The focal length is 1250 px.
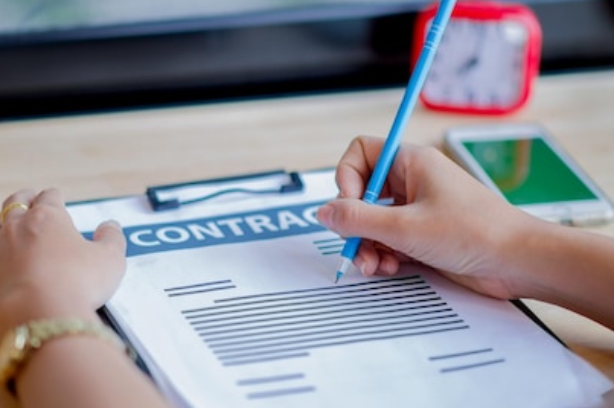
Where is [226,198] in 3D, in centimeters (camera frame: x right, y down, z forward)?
(-6, 0, 98)

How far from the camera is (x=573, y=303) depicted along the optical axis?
0.86 meters

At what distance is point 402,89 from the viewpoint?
48.8 inches

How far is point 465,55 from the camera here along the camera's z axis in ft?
3.82

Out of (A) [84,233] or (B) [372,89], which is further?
(B) [372,89]

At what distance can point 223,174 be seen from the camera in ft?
3.42

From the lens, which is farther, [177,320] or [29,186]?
[29,186]

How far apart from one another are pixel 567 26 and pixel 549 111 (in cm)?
13

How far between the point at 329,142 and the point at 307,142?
2 centimetres

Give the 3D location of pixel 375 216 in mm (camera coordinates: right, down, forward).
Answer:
(47, 9, 861)

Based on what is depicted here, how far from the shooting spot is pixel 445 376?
2.55ft

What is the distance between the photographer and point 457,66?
1.16 meters

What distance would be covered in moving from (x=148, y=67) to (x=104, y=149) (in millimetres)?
121

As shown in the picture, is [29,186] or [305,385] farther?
[29,186]

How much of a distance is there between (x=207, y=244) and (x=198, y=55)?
12.4 inches

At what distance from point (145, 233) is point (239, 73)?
0.32m

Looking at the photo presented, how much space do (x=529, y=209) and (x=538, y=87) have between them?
30 cm

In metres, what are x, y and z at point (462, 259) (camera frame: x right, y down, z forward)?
(0.11, 0.04, 0.86)

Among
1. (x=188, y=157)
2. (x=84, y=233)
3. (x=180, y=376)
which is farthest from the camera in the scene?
(x=188, y=157)

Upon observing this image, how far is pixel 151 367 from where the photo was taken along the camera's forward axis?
762 millimetres

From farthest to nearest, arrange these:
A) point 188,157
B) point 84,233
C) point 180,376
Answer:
point 188,157 → point 84,233 → point 180,376

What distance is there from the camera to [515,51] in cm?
116

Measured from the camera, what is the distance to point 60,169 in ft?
3.40
